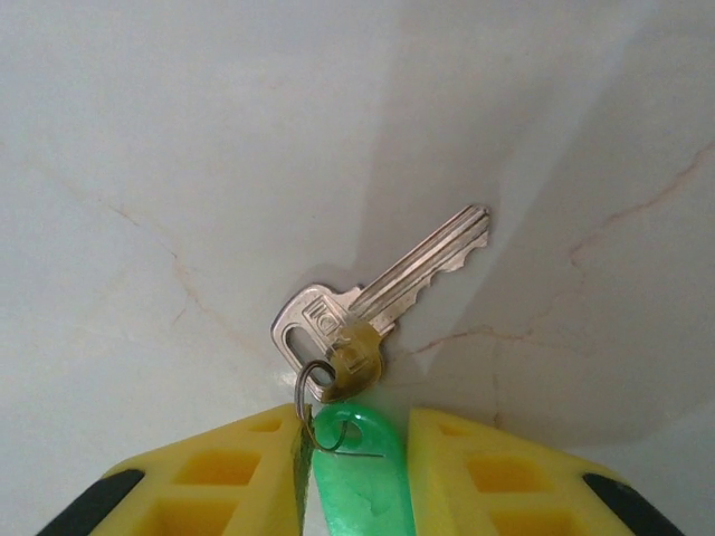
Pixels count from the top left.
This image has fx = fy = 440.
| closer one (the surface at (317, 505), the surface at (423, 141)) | surface at (423, 141) |
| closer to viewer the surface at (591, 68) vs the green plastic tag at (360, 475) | surface at (591, 68) |
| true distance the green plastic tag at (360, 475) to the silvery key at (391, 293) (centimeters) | 4.2 |
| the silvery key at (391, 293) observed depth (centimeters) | 8.7 |
